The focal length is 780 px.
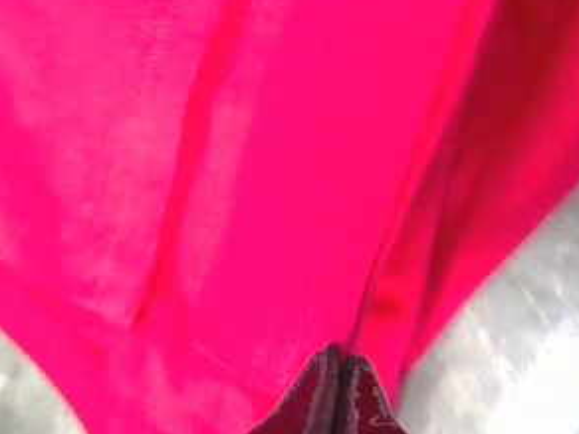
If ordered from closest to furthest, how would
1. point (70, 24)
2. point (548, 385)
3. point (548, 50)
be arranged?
point (548, 50) → point (548, 385) → point (70, 24)

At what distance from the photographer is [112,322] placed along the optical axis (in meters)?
0.261

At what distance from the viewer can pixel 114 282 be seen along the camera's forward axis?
256 millimetres

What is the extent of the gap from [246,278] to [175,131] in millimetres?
49

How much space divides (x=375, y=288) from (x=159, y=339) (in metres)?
0.079

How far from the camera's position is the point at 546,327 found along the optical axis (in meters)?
0.216

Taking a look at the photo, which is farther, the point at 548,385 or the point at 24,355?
the point at 24,355

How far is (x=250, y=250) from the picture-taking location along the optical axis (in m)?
0.239

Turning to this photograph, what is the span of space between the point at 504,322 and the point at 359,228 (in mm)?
50

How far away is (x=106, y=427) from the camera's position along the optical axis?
279 millimetres

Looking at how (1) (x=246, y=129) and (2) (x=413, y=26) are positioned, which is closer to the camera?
(2) (x=413, y=26)

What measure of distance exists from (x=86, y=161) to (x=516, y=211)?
0.133 m

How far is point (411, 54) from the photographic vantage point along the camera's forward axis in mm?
205

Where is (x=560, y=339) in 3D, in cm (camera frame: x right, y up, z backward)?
(7.8, -3.5, -21.5)

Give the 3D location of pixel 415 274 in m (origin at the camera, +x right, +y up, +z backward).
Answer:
(0.035, -0.016, -0.212)

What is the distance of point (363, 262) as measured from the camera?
22.5cm

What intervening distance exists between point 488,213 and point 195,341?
4.15 inches

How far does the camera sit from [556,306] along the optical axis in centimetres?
21.3

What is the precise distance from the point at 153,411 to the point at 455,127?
0.141m

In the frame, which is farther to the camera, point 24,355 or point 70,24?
point 24,355

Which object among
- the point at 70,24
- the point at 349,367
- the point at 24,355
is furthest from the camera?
the point at 24,355

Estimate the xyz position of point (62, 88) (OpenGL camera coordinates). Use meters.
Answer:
(-0.068, 0.039, -0.249)

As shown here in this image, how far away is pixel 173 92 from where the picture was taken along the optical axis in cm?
23.6
